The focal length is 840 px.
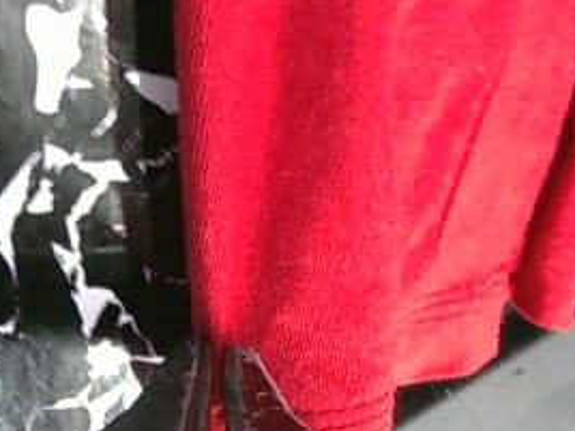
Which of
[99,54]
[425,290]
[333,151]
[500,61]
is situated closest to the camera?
[99,54]

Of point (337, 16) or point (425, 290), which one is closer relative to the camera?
point (337, 16)

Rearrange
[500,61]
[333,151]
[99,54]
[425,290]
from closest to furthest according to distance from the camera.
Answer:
[99,54] → [333,151] → [500,61] → [425,290]

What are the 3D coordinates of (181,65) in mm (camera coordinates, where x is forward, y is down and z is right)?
(117, -21, -15)

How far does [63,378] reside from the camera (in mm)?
138

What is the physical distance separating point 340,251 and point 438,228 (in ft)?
0.13

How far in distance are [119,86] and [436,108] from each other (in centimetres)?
6.7

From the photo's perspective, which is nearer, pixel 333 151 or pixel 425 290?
pixel 333 151

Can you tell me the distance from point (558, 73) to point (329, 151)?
72 mm

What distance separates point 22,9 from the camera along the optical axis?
0.10m

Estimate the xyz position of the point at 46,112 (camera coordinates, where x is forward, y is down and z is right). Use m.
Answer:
(0.112, -0.014, -0.033)

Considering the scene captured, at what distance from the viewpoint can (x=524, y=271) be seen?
0.21 meters

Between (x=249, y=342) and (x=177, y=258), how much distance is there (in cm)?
2.0

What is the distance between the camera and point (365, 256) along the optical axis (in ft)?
0.49

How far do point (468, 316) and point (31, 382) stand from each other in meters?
0.11

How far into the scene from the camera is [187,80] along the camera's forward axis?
0.12 m

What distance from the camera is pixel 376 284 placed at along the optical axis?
154 mm

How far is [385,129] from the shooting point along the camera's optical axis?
14.3 centimetres

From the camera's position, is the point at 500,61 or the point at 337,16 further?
the point at 500,61

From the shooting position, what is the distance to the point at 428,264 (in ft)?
0.59

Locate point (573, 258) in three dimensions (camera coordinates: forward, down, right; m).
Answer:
(0.212, 0.011, 0.071)

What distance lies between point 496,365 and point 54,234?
0.559ft

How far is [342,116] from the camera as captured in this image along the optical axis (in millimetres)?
136
